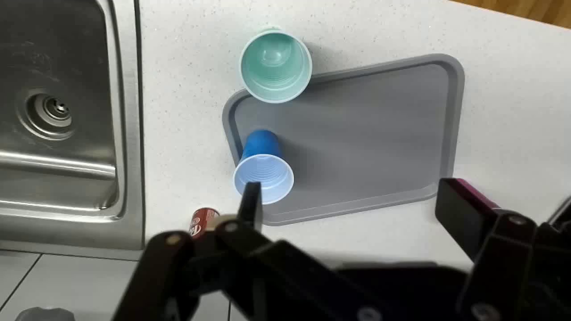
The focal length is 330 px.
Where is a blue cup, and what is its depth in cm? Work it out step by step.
Location: (262, 167)
Edges: (241, 157), (293, 178)
Apparent span = √((293 - 241)² + (178 - 157)²) = 56 px
Physical span ≈ 8.8 cm
Depth = focal length · physical span / apparent span = 330 · 8.8 / 56 = 51.9 cm
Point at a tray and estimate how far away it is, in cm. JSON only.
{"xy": [366, 130], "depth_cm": 59.4}
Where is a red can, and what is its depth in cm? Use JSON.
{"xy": [205, 213], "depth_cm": 64.8}
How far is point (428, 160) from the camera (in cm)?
63.8
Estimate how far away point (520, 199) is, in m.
0.707
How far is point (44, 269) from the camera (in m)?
0.671
